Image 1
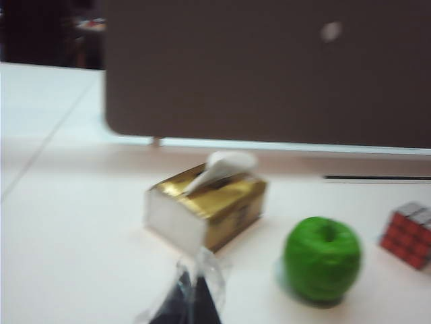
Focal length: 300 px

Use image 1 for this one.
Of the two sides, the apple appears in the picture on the right.
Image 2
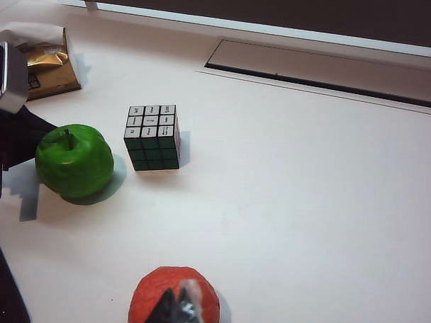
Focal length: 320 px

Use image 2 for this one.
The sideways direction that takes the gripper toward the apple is left.
